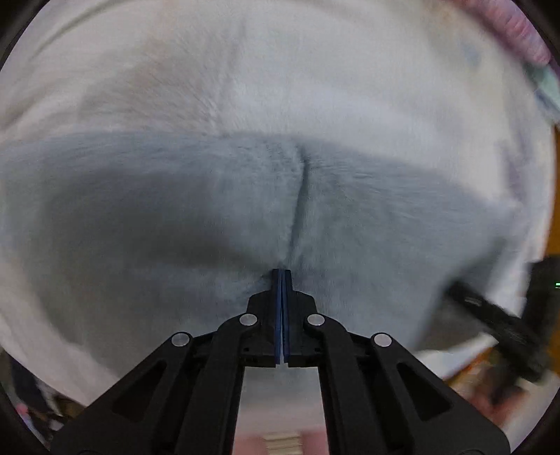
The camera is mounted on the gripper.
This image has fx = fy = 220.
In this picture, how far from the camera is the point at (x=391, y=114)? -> Seen from the camera, the point at (x=391, y=114) lies at a depth of 11.8 centimeters.
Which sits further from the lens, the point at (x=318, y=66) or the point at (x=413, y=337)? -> Checking the point at (x=413, y=337) against the point at (x=318, y=66), the farther from the camera turns out to be the point at (x=413, y=337).
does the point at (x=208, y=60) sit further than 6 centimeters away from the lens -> yes
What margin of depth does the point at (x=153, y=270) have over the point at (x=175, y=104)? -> The point at (x=153, y=270) sits deeper in the scene than the point at (x=175, y=104), by 2.4 centimeters.
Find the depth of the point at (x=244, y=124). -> The point at (x=244, y=124) is at a depth of 11.3 centimeters.
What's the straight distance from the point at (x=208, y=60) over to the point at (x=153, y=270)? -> A straight line from the point at (x=208, y=60) to the point at (x=153, y=270) would be 14.1 centimeters long.
